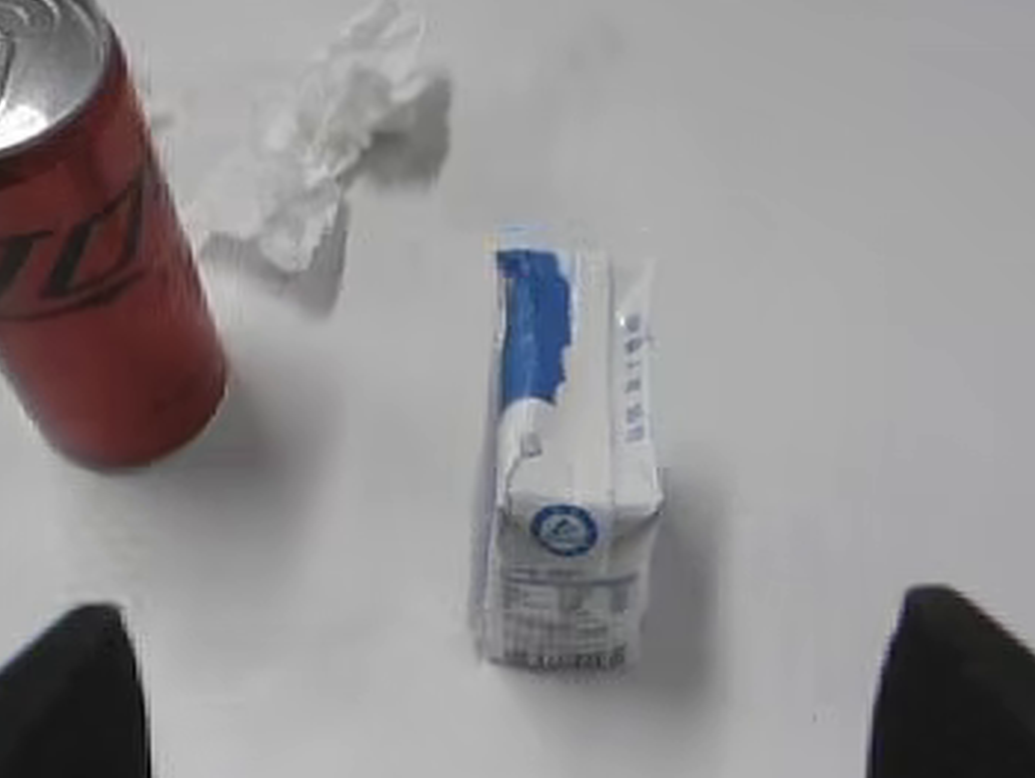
Query: Between the can located at (36, 202) and the milk located at (575, 448), what's the distance? A rough figure will do.
Result: 12 centimeters
Query: Does the width of the milk exceed 6 centimeters? (Y/N)
Result: N
